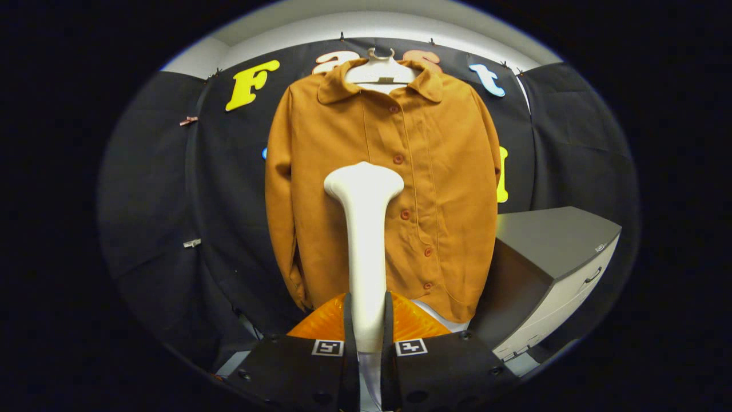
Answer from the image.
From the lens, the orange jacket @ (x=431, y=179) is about 28.1 cm away.
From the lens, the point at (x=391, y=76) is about 25.8 cm away.
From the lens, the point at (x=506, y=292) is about 23.6 cm away.
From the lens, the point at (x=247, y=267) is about 74.9 cm away.
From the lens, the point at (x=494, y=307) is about 25.9 cm away.
